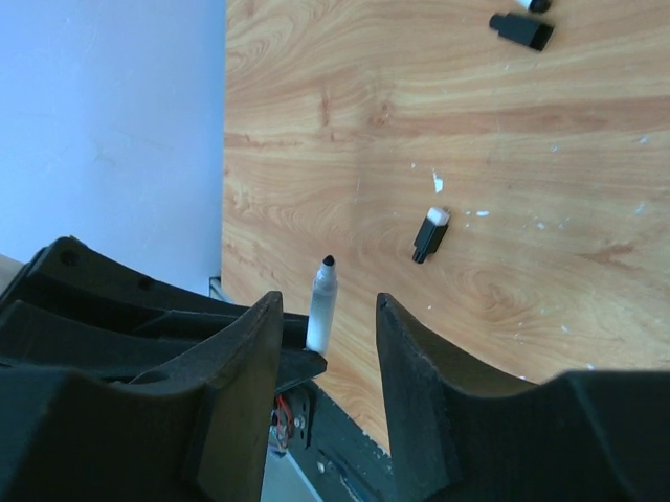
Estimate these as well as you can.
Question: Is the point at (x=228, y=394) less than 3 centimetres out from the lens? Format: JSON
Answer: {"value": false}

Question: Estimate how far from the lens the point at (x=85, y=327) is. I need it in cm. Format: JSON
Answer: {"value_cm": 15.5}

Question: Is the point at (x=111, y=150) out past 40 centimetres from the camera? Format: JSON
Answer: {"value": true}

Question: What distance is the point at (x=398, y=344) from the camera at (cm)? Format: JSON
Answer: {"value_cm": 9.9}

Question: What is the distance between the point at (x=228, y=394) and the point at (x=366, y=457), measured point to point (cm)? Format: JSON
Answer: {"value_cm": 33.9}

